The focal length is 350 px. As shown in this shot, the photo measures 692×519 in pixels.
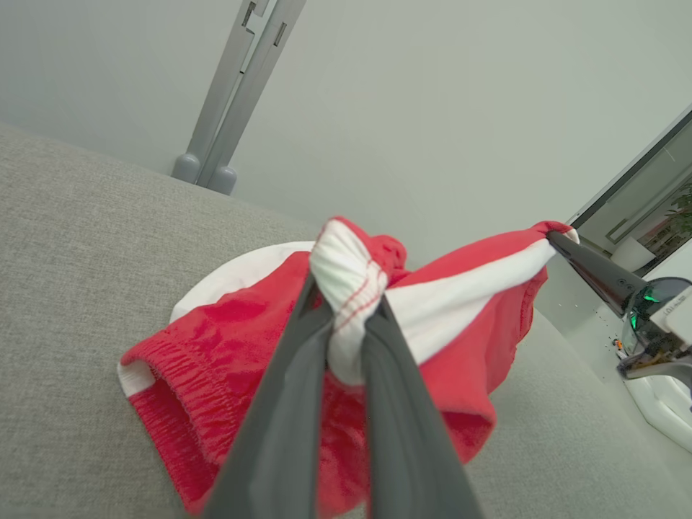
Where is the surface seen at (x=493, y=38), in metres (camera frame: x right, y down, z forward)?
(0.259, -0.388, 0.609)

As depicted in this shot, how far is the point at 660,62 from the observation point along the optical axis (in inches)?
29.43

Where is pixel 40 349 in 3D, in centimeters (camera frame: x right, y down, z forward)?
(-13.8, 4.1, 15.0)

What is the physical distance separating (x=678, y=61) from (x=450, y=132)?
0.561 meters

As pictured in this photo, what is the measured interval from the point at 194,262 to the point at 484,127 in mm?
684

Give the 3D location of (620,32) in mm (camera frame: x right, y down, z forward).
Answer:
(538, -445, 670)

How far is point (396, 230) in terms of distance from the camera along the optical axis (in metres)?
0.855

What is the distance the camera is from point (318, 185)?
0.711 metres

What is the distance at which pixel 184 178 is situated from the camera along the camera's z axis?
608mm

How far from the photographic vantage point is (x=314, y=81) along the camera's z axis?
1.874 feet

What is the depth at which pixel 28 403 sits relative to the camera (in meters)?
0.135

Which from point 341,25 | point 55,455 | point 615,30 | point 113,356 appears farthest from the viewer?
point 615,30

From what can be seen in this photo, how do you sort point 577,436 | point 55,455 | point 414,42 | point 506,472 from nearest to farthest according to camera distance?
1. point 55,455
2. point 506,472
3. point 577,436
4. point 414,42

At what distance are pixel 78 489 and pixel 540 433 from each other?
36.2 cm

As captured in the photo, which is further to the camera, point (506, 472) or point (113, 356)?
point (506, 472)

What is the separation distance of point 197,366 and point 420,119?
2.101 ft

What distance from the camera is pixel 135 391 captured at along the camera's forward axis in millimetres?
160

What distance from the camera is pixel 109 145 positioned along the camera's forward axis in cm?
54.5

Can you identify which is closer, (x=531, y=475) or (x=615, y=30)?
(x=531, y=475)

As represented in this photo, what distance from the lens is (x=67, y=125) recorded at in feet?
1.653

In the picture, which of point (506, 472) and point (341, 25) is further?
point (341, 25)

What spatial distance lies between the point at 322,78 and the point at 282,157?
0.157 metres

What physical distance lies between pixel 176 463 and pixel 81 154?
255mm
